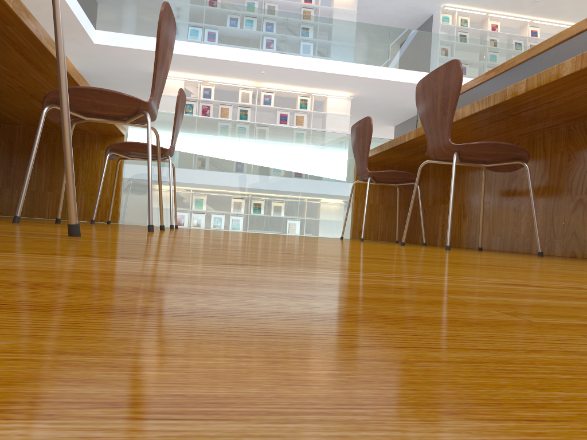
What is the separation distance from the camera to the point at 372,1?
1024 cm

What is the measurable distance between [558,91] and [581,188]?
55 cm

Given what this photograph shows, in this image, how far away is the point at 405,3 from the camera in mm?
10225

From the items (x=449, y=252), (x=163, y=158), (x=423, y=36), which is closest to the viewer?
(x=449, y=252)

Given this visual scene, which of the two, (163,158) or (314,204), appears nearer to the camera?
(163,158)

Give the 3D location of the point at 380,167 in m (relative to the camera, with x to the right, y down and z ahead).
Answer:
(0.63, -0.38, 3.70)

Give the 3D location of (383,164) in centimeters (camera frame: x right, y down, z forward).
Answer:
(65, -40, 367)

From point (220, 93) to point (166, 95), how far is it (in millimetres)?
2574

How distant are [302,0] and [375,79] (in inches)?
93.9

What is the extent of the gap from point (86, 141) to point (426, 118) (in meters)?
2.15

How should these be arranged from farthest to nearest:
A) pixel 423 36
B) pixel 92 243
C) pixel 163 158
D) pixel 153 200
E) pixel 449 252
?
pixel 423 36, pixel 153 200, pixel 163 158, pixel 449 252, pixel 92 243

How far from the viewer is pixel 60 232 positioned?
89cm

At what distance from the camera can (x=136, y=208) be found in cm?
334

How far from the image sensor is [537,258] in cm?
148

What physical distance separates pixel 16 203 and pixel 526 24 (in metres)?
10.8

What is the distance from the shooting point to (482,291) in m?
0.32

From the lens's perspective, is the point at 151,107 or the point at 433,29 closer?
the point at 151,107

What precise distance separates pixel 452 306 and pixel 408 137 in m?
2.61

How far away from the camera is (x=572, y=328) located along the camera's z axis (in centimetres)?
19

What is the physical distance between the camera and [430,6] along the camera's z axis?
10296mm

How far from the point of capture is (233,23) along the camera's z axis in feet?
27.7

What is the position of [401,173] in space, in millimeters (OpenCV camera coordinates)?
(591, -252, 2781)
